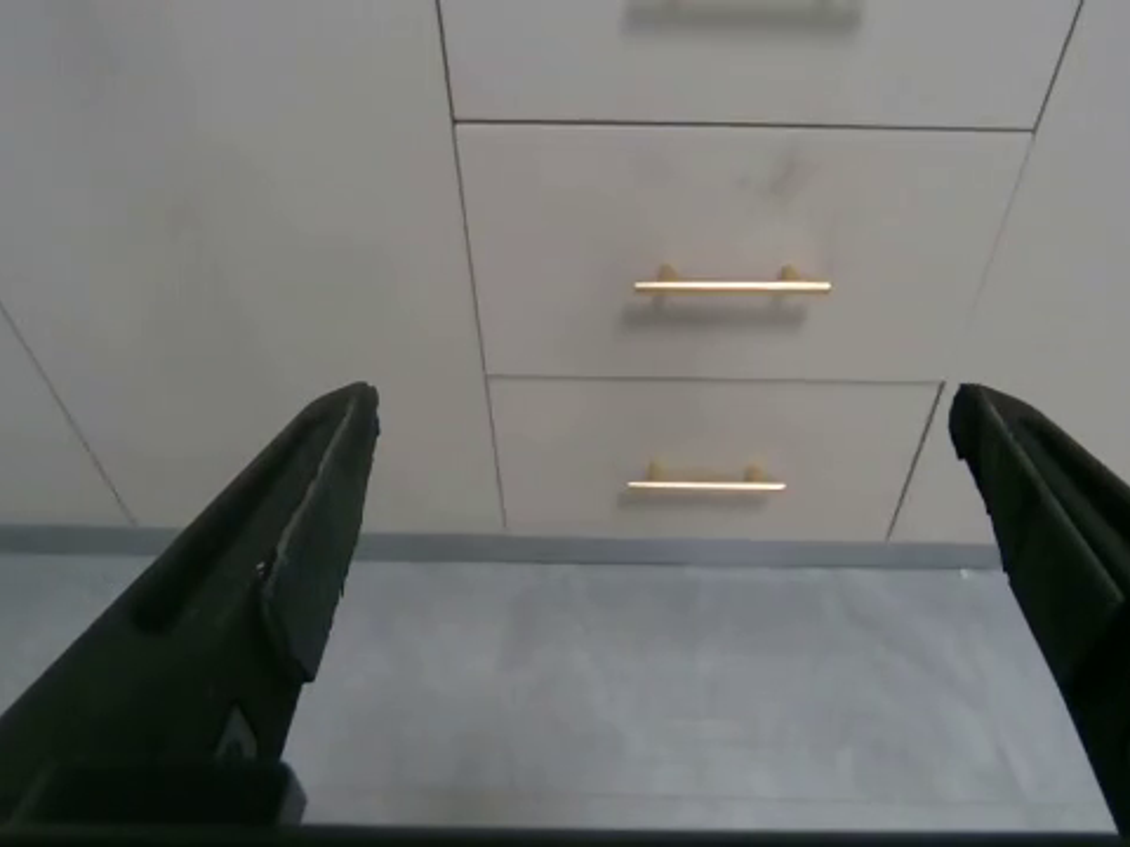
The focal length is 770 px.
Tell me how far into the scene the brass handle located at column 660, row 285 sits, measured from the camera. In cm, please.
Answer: ~63.3 centimeters
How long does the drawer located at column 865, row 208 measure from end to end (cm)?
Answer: ~41.9 centimeters
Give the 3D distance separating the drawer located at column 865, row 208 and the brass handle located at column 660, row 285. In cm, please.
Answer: ~17.0 centimeters
